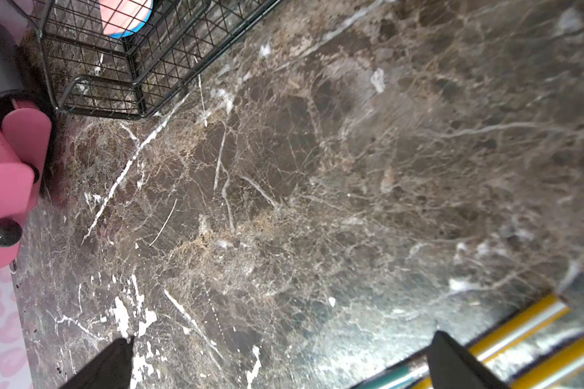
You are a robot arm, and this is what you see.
Give the end-effector-frame move to the yellow strip at (549, 309), all three parts. (Unit: cm)

right 10.8 cm; up 0.1 cm; forward 1.9 cm

Do we move right or left to line up with the round black knob at (3, 234)?

left

What's the approach-axis offset to the round black knob at (3, 234) from the fingertips, in cm?

approximately 20.1 cm

